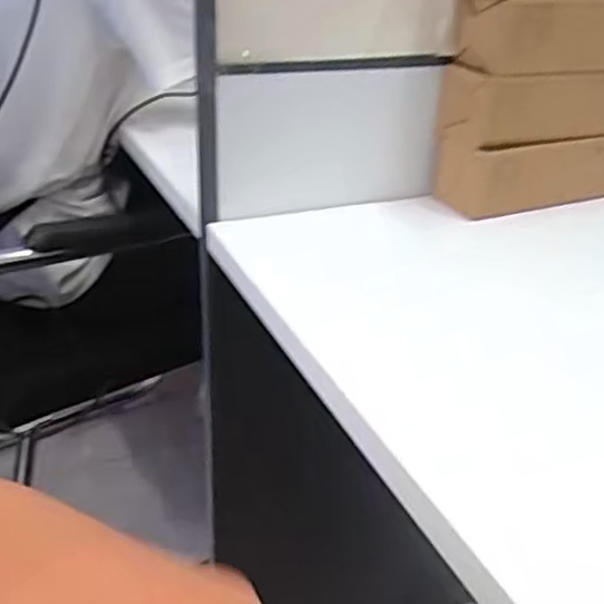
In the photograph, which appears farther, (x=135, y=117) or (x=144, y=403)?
(x=144, y=403)

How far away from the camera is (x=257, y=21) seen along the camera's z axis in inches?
31.33

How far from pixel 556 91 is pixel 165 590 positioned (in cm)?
59.5

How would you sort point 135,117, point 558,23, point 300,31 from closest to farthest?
point 558,23, point 300,31, point 135,117

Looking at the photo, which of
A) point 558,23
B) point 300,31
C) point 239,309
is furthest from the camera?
point 239,309

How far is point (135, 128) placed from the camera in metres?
0.962

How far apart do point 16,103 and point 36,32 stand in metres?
0.094

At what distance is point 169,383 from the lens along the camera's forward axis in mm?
1683

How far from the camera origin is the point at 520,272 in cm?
70.7

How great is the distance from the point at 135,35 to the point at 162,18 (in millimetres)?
53

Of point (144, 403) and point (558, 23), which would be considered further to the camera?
point (144, 403)

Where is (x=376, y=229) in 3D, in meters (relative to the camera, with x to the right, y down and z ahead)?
(0.073, -0.072, 0.699)

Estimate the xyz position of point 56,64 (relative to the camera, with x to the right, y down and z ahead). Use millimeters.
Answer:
(-324, -313, 937)

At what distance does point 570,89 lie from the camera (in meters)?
0.666

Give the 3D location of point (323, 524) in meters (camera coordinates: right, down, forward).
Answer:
(0.041, 0.416, 1.339)

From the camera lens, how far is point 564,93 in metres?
0.664

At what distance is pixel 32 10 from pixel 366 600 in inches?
44.02

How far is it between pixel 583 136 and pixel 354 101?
0.750 feet

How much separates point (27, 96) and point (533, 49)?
650mm

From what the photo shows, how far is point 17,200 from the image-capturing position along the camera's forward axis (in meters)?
0.949

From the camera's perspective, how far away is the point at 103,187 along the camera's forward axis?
104.0 cm

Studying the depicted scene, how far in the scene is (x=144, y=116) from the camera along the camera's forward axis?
100.1 cm

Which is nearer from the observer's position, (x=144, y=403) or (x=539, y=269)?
(x=539, y=269)
